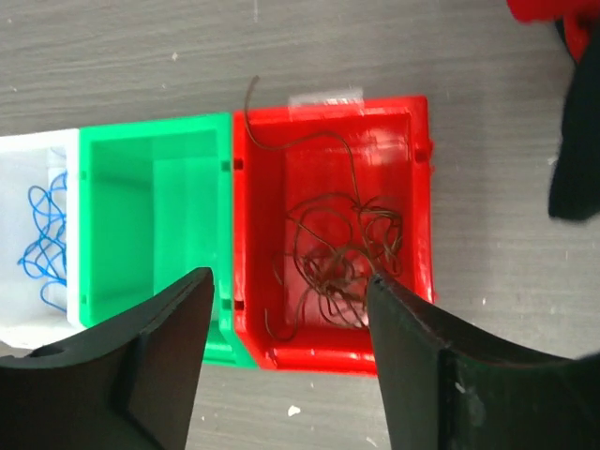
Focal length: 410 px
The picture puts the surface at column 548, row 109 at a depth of 284 mm.
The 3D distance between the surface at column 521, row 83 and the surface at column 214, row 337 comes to 289 mm.
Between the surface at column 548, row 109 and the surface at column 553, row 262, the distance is 107 mm.
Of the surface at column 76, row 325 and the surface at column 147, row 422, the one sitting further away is the surface at column 76, row 325.
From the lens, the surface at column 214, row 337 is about 303 mm away.
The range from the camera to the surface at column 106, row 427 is 67 mm.
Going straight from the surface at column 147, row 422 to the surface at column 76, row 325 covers 245 mm.
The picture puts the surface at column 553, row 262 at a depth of 281 mm.
